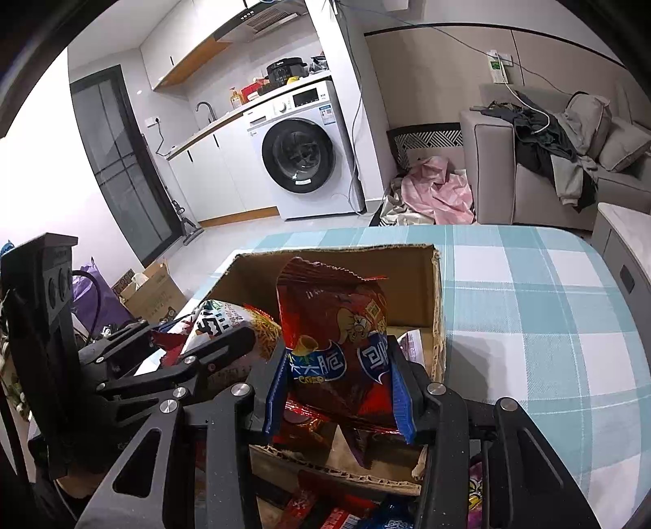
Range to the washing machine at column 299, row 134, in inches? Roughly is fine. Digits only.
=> 56
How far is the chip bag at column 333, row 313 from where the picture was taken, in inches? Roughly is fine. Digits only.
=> 4
